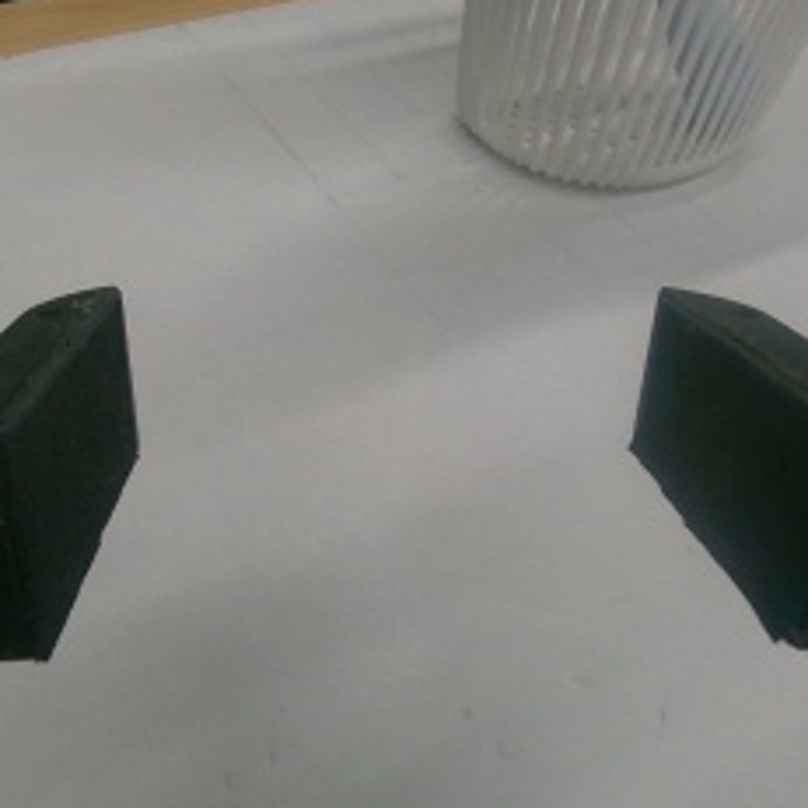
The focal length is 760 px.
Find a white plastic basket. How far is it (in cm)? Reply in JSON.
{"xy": [624, 64], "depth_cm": 24.5}
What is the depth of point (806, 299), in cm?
25.5
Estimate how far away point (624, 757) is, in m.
0.157
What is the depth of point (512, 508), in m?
0.195
